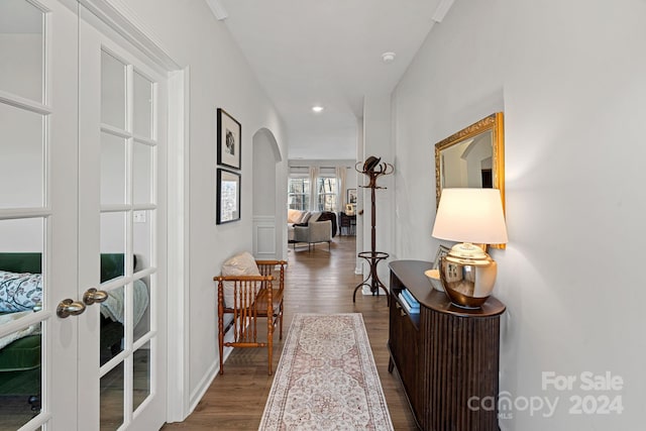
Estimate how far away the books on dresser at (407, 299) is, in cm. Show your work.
Opposite edges: (401, 290), (419, 313)
Physical size ≈ 17.4 cm
Size in the image = √((419 - 401)² + (313 - 290)²) = 29 px
Focal length ≈ 300 px
Depth = focal length · physical size / size in the image = 300 · 17.4 / 29 = 180.0 cm
